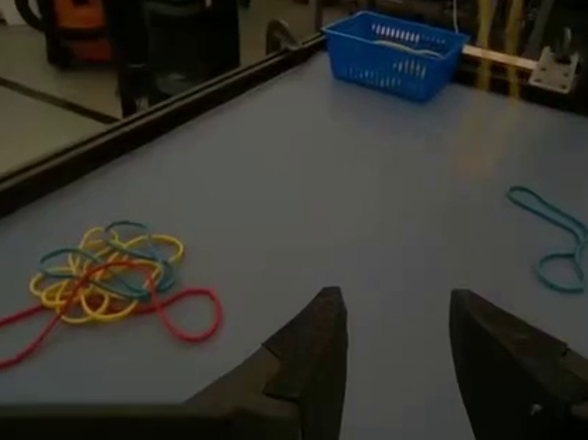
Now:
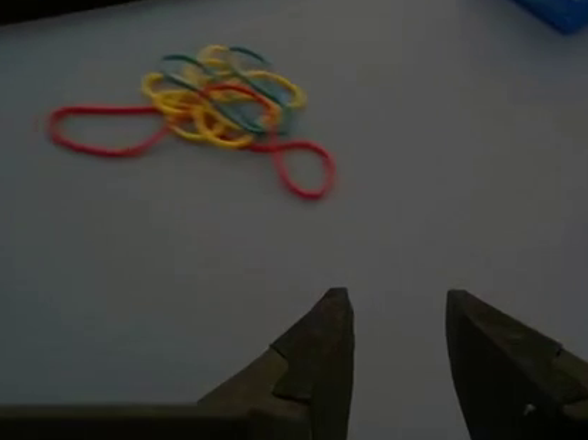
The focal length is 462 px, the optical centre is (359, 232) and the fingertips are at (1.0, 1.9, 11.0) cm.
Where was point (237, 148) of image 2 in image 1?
[124, 317]
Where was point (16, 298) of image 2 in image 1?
out of view
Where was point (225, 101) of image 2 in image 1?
[107, 278]
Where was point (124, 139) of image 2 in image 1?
[15, 346]
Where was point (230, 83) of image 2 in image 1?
[110, 259]
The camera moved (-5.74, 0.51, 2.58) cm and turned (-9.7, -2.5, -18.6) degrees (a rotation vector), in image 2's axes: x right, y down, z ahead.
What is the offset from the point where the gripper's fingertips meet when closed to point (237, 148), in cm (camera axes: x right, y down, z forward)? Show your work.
Same point in image 1: (124, 317)
Lens distortion: small
With the camera's turn undone = (124, 317) rotated by (9.7, 2.5, 18.6) degrees = (147, 164)
Shift in x = 147 - 237 = -90 px
Pixels from centre = 147 - 359 = -212 px
Depth = (focal length × move right - pixels from centre × move ahead) / shift = (462 × (-5.74) - (-212) × 2.58) / (-90) = (-2651.88 - (-546.96)) / (-90) = -2104.92 / (-90) = 23.4 cm
Right of the camera = (x - centre x) × depth / focal length = (237 - 359) × 23.4 / 462 = -6.2 cm
Down from the camera = (y - centre y) × depth / focal length = (148 - 232) × 23.4 / 462 = -4.3 cm
Offset = (right, down, depth) - fingertips = (-6.2, -4.3, 23.4) - (1.0, 1.9, 11.0) = (-7.2, -6.2, 12.4) cm
Is that point where the fingertips would close? no
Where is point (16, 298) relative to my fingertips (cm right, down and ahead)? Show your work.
Same point in image 1: out of view, so can't triangulate
Estimated depth ≈ 15.9 cm
Right of the camera ≈ -12.0 cm
Down from the camera ≈ 2.3 cm
Offset = (right, down, depth) - fingertips = (-12.0, 2.3, 15.9) - (1.0, 1.9, 11.0) = (-13.0, 0.4, 4.9) cm
Is that point where the fingertips would close? no
